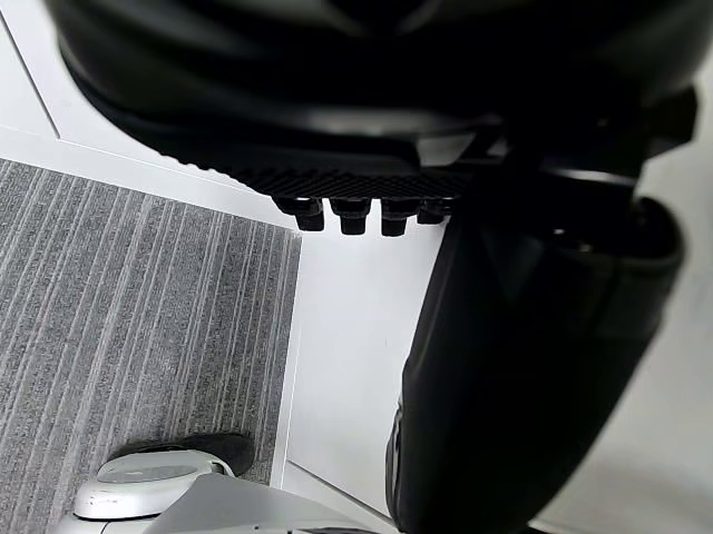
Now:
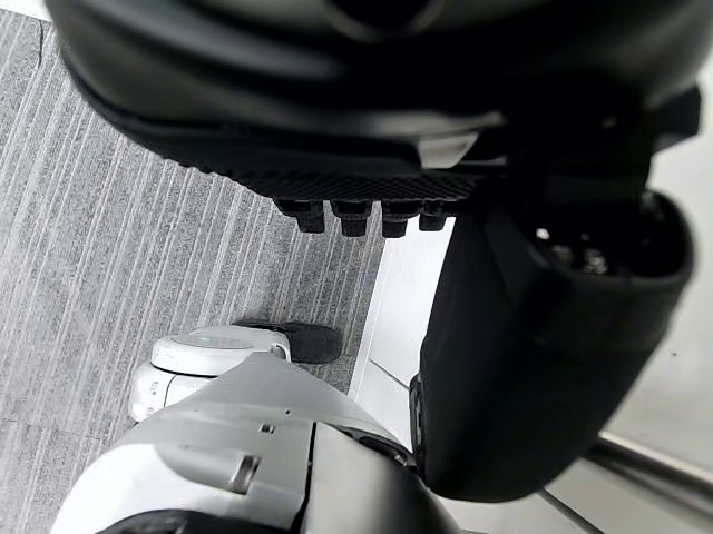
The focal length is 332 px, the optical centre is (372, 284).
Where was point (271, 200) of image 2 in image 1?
[158, 302]
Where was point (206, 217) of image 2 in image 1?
[75, 330]
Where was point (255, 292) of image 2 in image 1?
[141, 408]
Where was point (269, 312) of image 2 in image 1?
[160, 429]
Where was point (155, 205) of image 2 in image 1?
[6, 324]
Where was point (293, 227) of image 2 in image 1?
[187, 325]
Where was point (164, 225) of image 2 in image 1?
[18, 346]
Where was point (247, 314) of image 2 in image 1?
[132, 437]
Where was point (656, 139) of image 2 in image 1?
on the gripper
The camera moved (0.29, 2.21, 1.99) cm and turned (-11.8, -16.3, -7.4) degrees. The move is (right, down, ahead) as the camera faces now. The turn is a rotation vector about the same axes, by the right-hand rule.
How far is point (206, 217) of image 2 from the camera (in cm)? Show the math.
In image 1: (75, 330)
Lens distortion: small
Without the rotation = (75, 330) rotated by (11.8, 16.3, 7.4) degrees = (214, 232)
Disparity in y = 232 - 217 = 15 px
Pixels from centre = 232 - 284 = -52 px
Depth = (focal length * move down - pixels from centre * move ahead) / disparity = (332 * 2.21 - (-52) * 1.99) / 15 = (733.72 - (-103.48)) / 15 = 837.2 / 15 = 55.8 cm
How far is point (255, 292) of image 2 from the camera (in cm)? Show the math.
In image 1: (141, 408)
Lens distortion: small
Without the rotation = (141, 408) rotated by (11.8, 16.3, 7.4) degrees = (260, 304)
Disparity in y = 304 - 292 = 12 px
Pixels from centre = 304 - 284 = 20 px
Depth = (focal length * move down - pixels from centre * move ahead) / disparity = (332 * 2.21 - 20 * 1.99) / 12 = (733.72 - 39.8) / 12 = 693.92 / 12 = 57.8 cm
